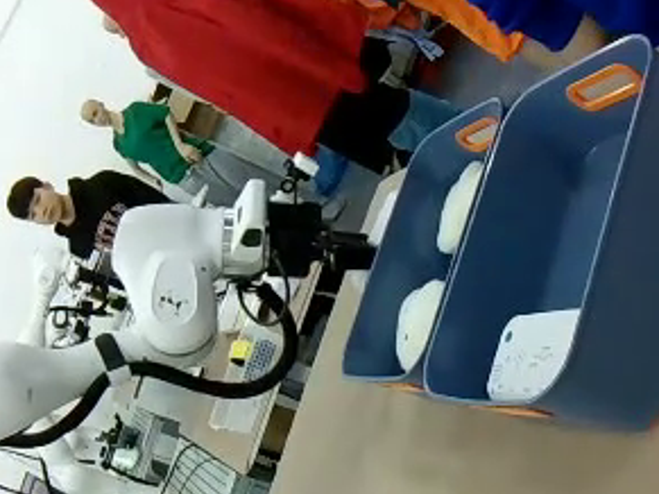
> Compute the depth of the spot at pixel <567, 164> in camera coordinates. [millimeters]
706
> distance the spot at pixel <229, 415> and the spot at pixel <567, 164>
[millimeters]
1656
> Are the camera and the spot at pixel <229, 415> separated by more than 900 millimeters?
yes
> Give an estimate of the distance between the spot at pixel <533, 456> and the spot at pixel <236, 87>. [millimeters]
2245
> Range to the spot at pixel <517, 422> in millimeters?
658
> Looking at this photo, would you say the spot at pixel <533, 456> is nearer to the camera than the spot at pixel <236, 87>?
yes
